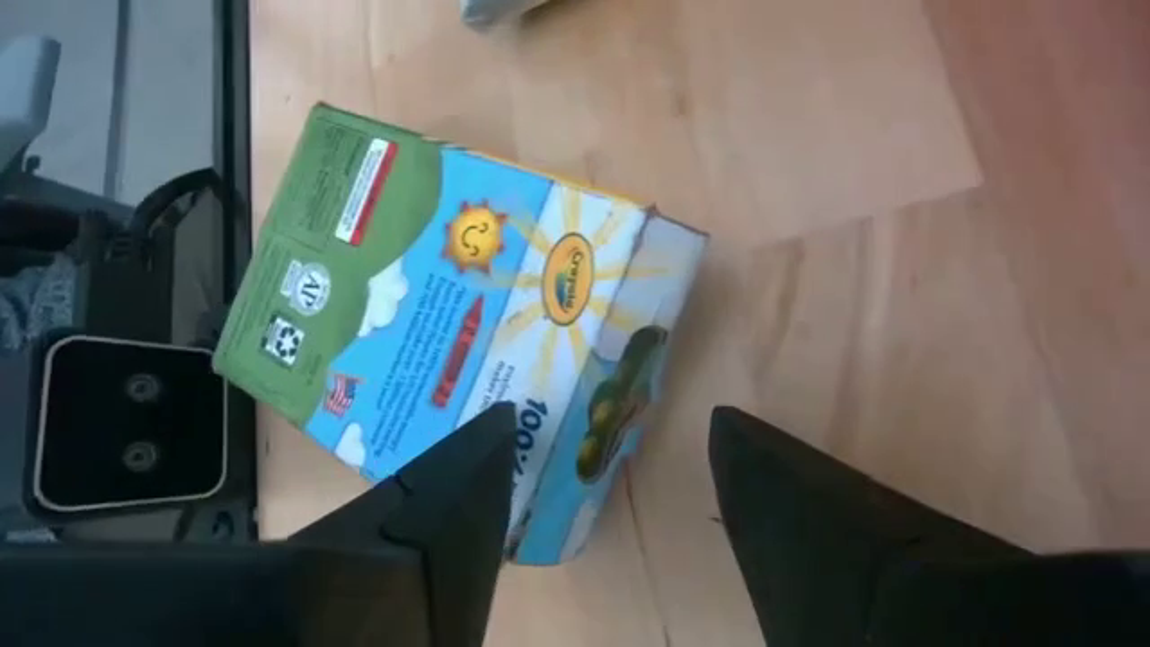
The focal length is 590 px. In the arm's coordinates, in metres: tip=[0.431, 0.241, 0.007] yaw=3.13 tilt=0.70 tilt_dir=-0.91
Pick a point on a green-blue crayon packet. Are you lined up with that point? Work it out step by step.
Green-blue crayon packet: pixel (469, 376)
Going straight down, the gripper lands at: (623, 427)
Offset right in the image: about -0.025 m
Offset up in the image: about 0.010 m
Image right, in the arm's axes = (cos(yaw), sin(yaw)) = (cos(3.13), sin(3.13)) = (-1.000, 0.012)
Image up, in the arm's axes = (-sin(yaw), cos(yaw)) = (-0.012, -1.000)
Move = offset right * image right + offset up * image up = -0.025 * (-1.000, 0.012) + 0.010 * (-0.012, -1.000) = (0.025, -0.010) m
New position = tip + move = (0.431, 0.241) + (0.025, -0.010) = (0.456, 0.231) m
Length of the move = sqrt(0.025^2 + (-0.010)^2) = 0.027 m
Lined up (within 0.02 m)? 0.027 >= 0.02, so no
